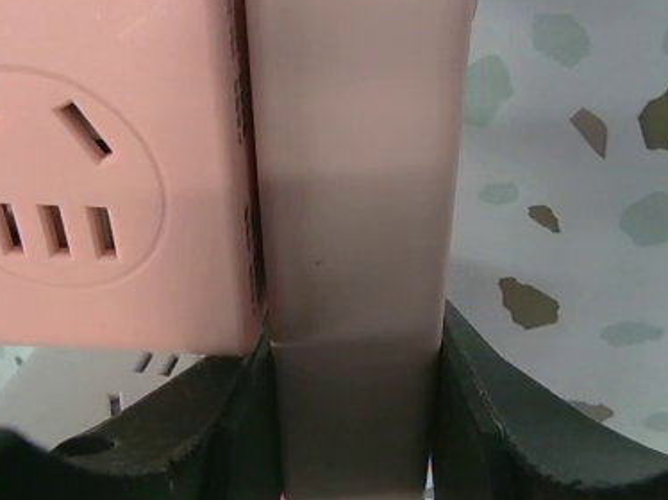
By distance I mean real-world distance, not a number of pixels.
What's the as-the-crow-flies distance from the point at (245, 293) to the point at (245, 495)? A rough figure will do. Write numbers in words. Three centimetres.
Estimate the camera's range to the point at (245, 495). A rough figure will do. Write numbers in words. Ten centimetres.
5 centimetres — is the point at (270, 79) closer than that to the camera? No.
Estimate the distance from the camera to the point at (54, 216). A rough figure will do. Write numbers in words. Nine centimetres.
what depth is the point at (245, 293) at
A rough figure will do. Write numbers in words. Ten centimetres.
